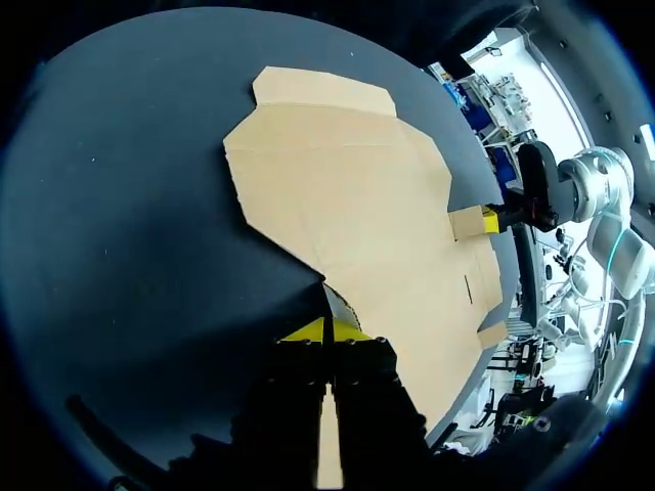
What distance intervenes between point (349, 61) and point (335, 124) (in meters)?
0.163

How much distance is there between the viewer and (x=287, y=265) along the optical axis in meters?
0.124

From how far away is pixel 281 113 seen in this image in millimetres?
145

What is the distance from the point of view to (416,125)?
0.263 meters

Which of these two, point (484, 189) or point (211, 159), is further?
point (484, 189)

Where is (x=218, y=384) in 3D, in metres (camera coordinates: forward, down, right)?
(0.086, 0.078, -0.060)

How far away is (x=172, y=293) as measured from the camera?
0.087 meters

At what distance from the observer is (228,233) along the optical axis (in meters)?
0.110

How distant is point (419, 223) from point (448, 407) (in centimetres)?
22.0

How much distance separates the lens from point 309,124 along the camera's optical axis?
15.6cm

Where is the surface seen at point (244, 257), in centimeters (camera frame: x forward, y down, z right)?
(11.2, 0.9, -4.7)

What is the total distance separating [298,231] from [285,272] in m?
0.025

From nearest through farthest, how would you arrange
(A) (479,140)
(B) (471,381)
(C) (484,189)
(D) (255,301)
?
(D) (255,301) < (B) (471,381) < (C) (484,189) < (A) (479,140)

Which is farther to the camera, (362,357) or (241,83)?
(241,83)

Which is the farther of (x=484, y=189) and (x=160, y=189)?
(x=484, y=189)

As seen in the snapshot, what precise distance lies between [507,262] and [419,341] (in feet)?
1.362

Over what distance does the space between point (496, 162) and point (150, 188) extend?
4556 mm

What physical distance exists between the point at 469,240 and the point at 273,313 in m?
0.274

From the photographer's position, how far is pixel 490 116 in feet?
8.489

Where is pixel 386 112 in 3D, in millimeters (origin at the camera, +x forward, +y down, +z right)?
(225, -158, 70)

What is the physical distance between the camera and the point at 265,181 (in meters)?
0.121

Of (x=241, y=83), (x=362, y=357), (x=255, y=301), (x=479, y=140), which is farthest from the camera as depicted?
(x=479, y=140)

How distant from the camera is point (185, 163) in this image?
103 mm
